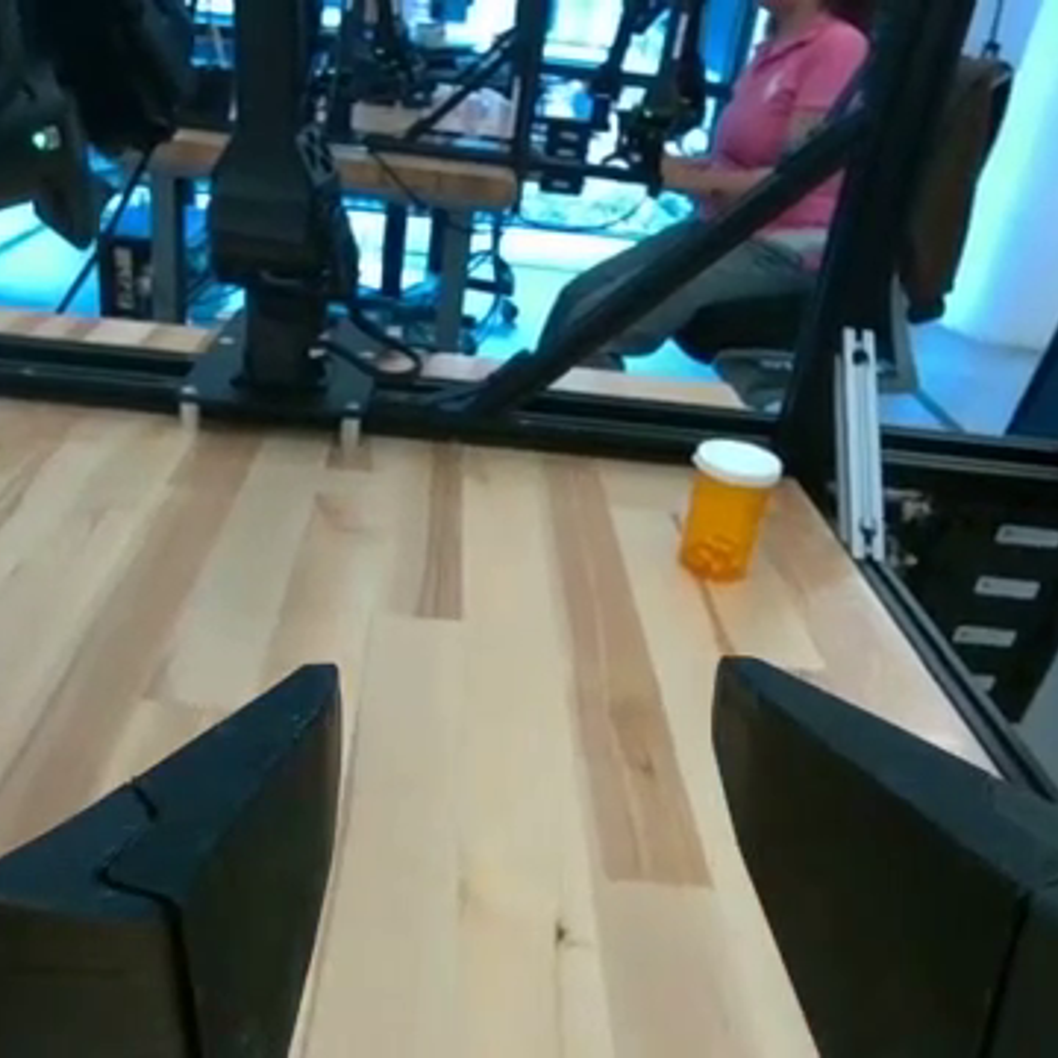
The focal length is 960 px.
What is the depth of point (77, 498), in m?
0.53
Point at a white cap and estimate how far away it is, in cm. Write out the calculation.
Location: (733, 459)
Opposite edges: (697, 464), (780, 464)
Span in the image = 780 - 697 = 83 px
Actual span ≈ 4.6 cm
Distance from the camera = focal length · actual span / span in the image = 960 · 4.6 / 83 = 53.2 cm
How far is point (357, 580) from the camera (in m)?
0.49
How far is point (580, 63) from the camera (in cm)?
250.5
